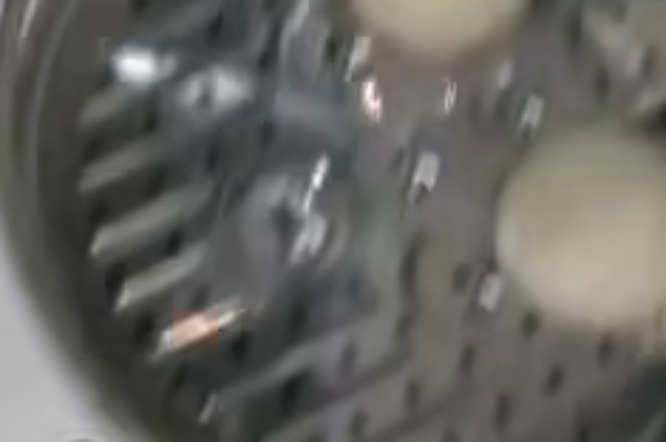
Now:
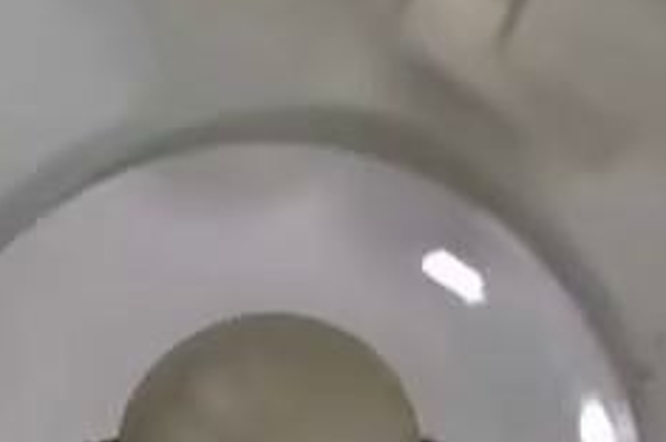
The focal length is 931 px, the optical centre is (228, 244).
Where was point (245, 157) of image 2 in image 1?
out of view
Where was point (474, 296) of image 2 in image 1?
out of view
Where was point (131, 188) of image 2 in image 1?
out of view
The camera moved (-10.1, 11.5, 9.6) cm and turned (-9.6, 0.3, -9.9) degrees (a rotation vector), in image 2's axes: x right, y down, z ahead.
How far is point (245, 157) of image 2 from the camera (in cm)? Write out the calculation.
Same point in image 1: out of view, so can't triangulate
Estimated depth ≈ 37.0 cm
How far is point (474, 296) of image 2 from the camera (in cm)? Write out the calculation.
Same point in image 1: out of view, so can't triangulate
Estimated depth ≈ 38.9 cm
